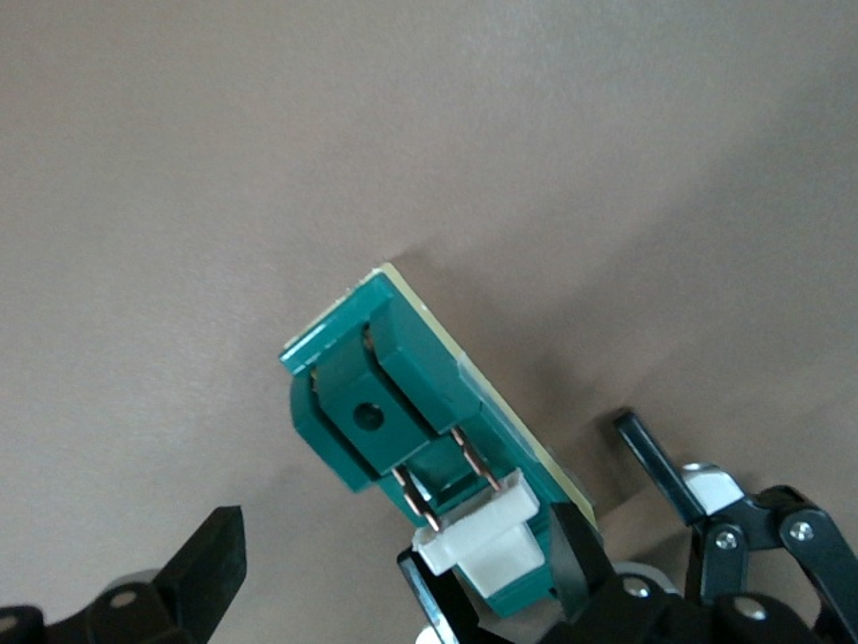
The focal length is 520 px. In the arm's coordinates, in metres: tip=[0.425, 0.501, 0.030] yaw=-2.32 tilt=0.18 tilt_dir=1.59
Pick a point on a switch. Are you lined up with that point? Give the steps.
Switch: at (402, 389)
Going straight down, the gripper lands at: (399, 509)
Error right in the picture ≈ 0.005 m
Error up in the picture ≈ 0.046 m
Picture right, in the arm's axes = (cos(yaw), sin(yaw)) = (cos(-2.32), sin(-2.32)) = (-0.681, -0.732)
Picture up, in the arm's axes = (-sin(yaw), cos(yaw)) = (0.732, -0.681)
Move = error right * picture right + error up * picture up = 0.005 * (-0.681, -0.732) + 0.046 * (0.732, -0.681) = (0.030, -0.035) m
Target = tip + move = (0.425, 0.501) + (0.030, -0.035) = (0.455, 0.466) m
Length of the move = sqrt(0.030^2 + (-0.035)^2) = 0.046 m
Lined up (within 0.02 m)? 0.046 >= 0.02, so no
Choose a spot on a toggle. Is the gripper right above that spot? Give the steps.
Toggle: at (483, 542)
Going straight down, the gripper lands at: (399, 509)
Error right in the picture ≈ 0.028 m
Error up in the picture ≈ -0.002 m
Picture right, in the arm's axes = (cos(yaw), sin(yaw)) = (cos(-2.32), sin(-2.32)) = (-0.681, -0.732)
Picture up, in the arm's axes = (-sin(yaw), cos(yaw)) = (0.732, -0.681)
Move = error right * picture right + error up * picture up = 0.028 * (-0.681, -0.732) + (-0.002) * (0.732, -0.681) = (-0.021, -0.019) m
Target = tip + move = (0.425, 0.501) + (-0.021, -0.019) = (0.404, 0.482) m
Length of the move = sqrt((-0.021)^2 + (-0.019)^2) = 0.028 m
Lined up (within 0.02 m)? 0.028 >= 0.02, so no
